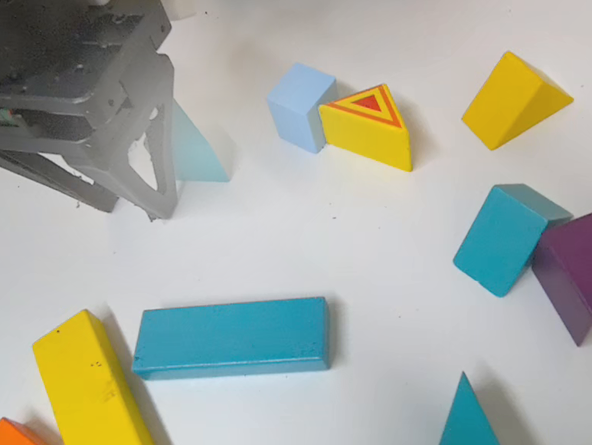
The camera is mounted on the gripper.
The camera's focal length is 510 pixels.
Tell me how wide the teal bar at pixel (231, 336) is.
3.1cm.

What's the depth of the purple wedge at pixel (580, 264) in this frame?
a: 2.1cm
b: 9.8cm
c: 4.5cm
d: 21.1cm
d

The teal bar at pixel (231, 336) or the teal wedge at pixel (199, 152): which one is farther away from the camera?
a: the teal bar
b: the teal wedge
b

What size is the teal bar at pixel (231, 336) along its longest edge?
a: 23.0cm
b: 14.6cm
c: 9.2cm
c

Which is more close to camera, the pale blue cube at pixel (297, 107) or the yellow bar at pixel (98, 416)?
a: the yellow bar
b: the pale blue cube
a

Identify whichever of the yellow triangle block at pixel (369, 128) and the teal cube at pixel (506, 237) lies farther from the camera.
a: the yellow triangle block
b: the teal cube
a

